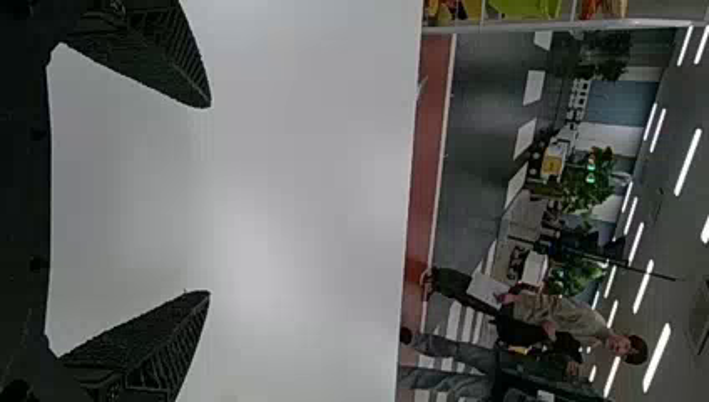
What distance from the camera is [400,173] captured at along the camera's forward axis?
561 millimetres

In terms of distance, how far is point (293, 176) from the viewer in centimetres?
36.3

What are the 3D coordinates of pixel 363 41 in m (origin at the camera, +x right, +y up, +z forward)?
(0.010, 0.180, 0.412)

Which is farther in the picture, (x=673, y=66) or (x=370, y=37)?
(x=673, y=66)

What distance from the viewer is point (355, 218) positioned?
1.574 ft

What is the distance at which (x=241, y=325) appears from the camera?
34.6 cm

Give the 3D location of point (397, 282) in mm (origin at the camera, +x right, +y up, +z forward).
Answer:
(75, -147, 643)

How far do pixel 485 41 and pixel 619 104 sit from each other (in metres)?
5.237

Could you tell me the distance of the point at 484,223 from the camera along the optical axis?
4.917 m

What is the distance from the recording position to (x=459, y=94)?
10.366 ft

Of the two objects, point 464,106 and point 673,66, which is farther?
point 673,66

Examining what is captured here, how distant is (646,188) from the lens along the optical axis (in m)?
6.853

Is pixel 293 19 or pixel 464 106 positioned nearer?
pixel 293 19

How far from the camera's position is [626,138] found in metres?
6.960

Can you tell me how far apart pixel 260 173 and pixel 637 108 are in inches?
340.71

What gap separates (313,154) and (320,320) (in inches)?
8.55

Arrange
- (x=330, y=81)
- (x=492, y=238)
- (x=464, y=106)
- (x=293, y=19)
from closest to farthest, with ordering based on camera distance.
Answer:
(x=293, y=19) < (x=330, y=81) < (x=464, y=106) < (x=492, y=238)

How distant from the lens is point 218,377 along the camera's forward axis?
0.336 metres

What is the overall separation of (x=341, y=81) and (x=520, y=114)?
224.09 inches

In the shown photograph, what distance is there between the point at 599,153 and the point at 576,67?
1.773m

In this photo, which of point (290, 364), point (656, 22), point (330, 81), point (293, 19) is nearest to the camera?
point (293, 19)

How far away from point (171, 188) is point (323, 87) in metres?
0.184

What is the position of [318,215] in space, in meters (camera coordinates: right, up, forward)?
(-0.041, -0.018, 0.411)
